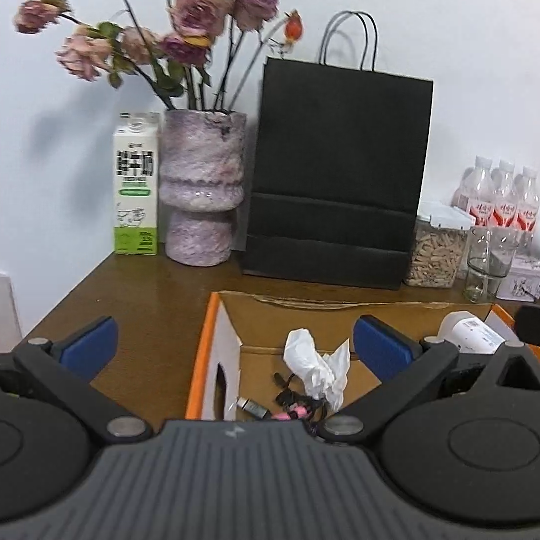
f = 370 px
which farther the cardboard box seen at 245,330 vs the black paper bag	black paper bag
the milk carton range from camera (cm)	55.5
length (the milk carton) (cm)	23.2
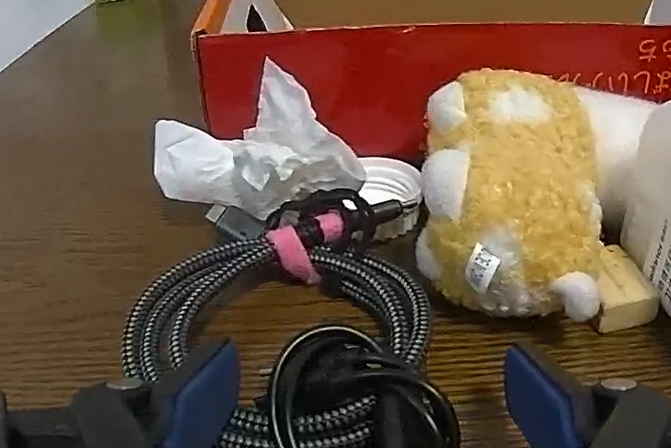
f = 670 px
which farther the yellow plush toy vs the white tissue seen at 288,155	white tissue
the cardboard box seen at 372,30 range from camera (cm)	24.7
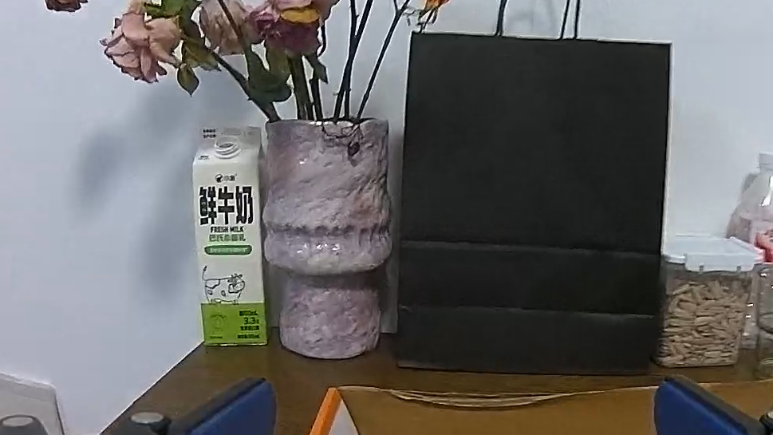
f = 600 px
the vase range from camera (cm)	55.3
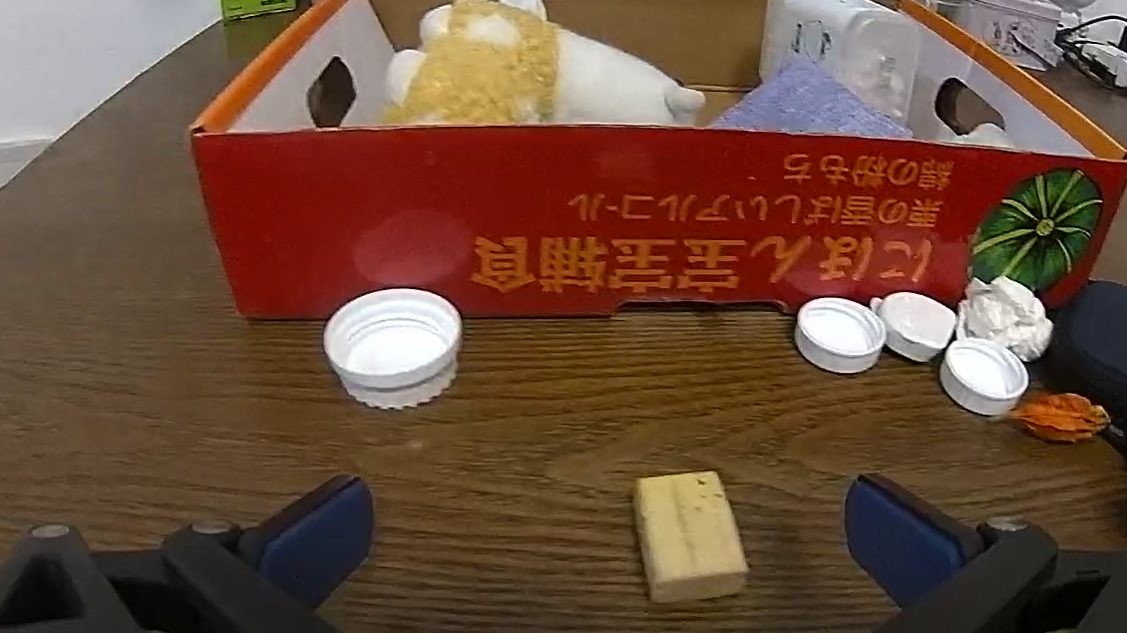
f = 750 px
the small cream-yellow rectangular block range from camera (cm)	16.6
